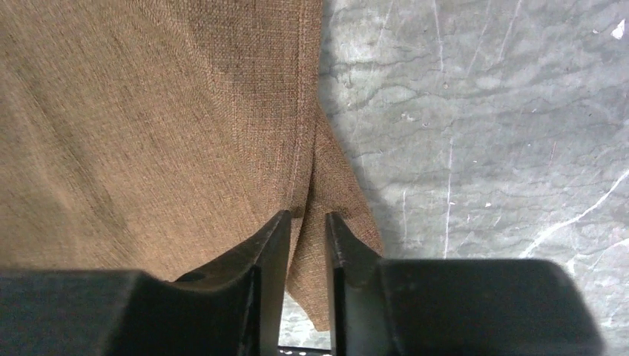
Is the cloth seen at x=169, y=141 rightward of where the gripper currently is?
no
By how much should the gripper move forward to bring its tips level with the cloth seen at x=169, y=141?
2 in
